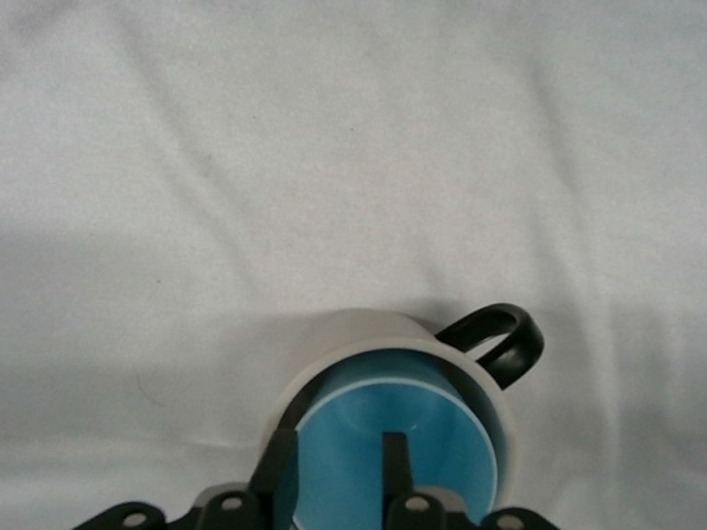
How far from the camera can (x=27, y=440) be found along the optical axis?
258mm

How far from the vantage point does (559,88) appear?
10.90 inches

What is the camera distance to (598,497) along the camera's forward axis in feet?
0.97

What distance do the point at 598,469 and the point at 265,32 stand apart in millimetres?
289

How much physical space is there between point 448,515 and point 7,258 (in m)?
0.23

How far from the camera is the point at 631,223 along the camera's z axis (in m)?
0.29

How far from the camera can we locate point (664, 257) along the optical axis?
291 millimetres

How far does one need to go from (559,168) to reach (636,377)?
0.409ft

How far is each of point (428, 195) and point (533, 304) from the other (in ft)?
0.27

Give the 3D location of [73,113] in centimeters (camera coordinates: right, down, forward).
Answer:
(-12.8, -6.9, 25.1)

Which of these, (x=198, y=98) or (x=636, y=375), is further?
(x=636, y=375)

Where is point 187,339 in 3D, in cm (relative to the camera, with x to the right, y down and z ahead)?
(-8.0, 3.6, 26.4)

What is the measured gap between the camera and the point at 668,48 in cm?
28.2

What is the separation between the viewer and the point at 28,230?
0.25 meters

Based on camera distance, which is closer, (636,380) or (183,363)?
(183,363)

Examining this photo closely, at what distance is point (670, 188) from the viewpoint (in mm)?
288

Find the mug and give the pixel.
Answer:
(361, 334)
